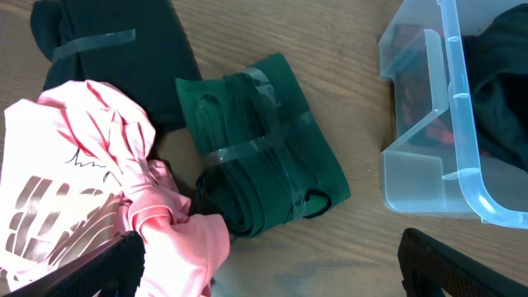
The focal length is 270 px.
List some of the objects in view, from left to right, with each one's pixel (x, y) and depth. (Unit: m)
1. pink cloth: [77, 175]; 0.222 m
2. dark green folded cloth: [145, 68]; 0.267 m
3. dark green folded cloth: [254, 193]; 0.230 m
4. clear plastic bin: [435, 165]; 0.216 m

